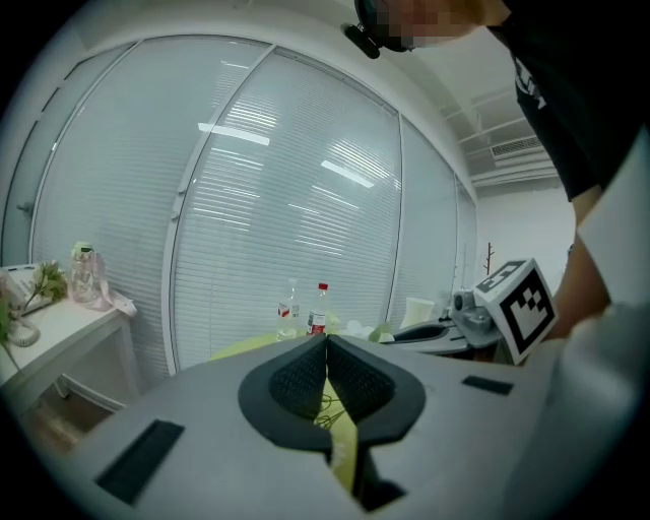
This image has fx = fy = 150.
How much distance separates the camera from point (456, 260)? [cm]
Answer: Point (456, 260) sits about 141 cm away.
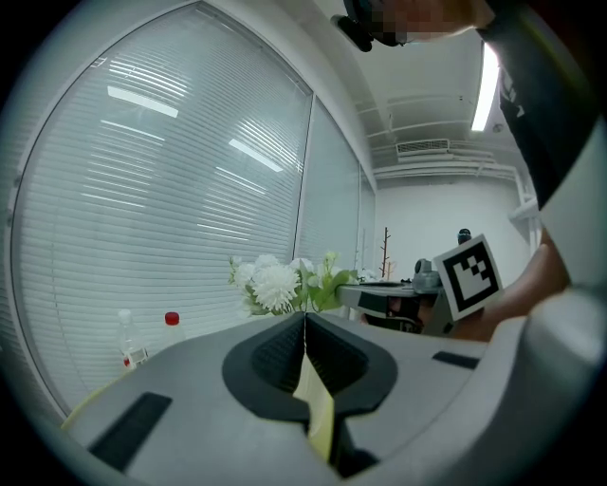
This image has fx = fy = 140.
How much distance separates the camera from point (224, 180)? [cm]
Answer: Point (224, 180) sits about 47 cm away.
